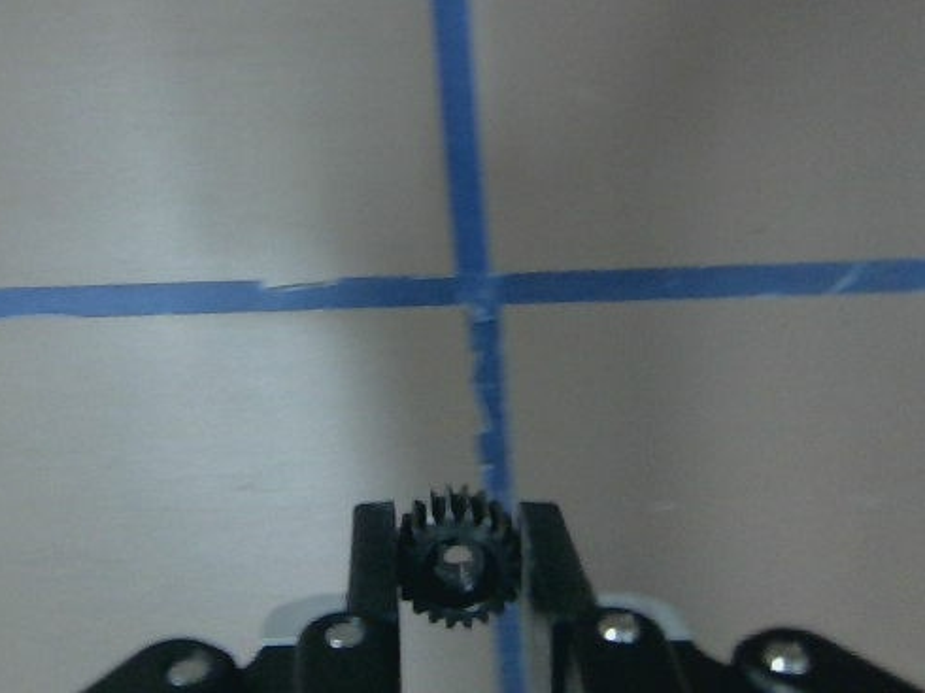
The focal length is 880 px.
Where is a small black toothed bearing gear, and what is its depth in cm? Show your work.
Pixel: (461, 550)
Edges: (399, 557), (520, 557)
Apparent size = 520 - 399 = 121 px
Actual size: about 1.9 cm
Depth = focal length * actual size / apparent size = 880 * 1.9 / 121 = 13.8 cm
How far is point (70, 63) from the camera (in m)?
0.25
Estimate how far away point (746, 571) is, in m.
0.28
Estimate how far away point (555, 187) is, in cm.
24.7
